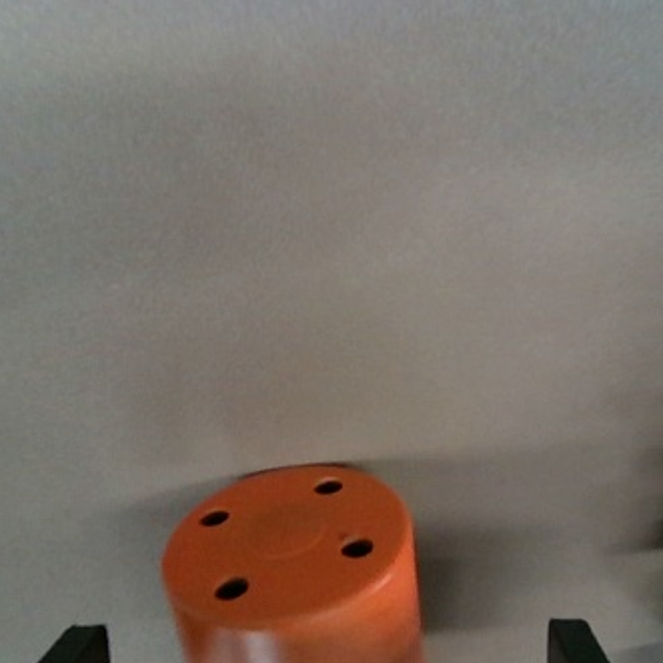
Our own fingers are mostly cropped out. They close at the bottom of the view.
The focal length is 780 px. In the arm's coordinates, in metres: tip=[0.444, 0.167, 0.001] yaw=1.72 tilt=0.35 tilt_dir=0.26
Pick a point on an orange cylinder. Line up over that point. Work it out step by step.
Orange cylinder: at (315, 641)
Going straight down, the gripper lands at: (332, 642)
Offset right in the picture ≈ -0.001 m
Offset up in the picture ≈ 0.029 m
Picture right, in the arm's axes = (cos(yaw), sin(yaw)) = (cos(1.72), sin(1.72)) = (-0.149, 0.989)
Picture up, in the arm's axes = (-sin(yaw), cos(yaw)) = (-0.989, -0.149)
Move = offset right × picture right + offset up × picture up = -0.001 × (-0.149, 0.989) + 0.029 × (-0.989, -0.149) = (-0.029, -0.005) m
Target = tip + move = (0.444, 0.167) + (-0.029, -0.005) = (0.415, 0.162) m
Length of the move = √((-0.029)² + (-0.005)²) = 0.029 m
Lined up before moving (within 0.02 m)? 0.029 ≥ 0.02, so no
